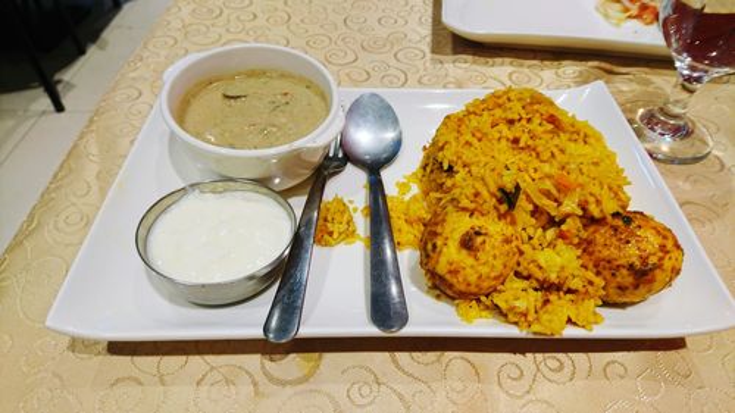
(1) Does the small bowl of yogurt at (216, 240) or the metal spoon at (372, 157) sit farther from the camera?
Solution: The metal spoon
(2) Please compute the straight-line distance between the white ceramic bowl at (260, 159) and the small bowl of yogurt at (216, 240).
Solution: About 56 mm
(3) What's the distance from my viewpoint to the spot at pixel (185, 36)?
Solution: About 678 mm
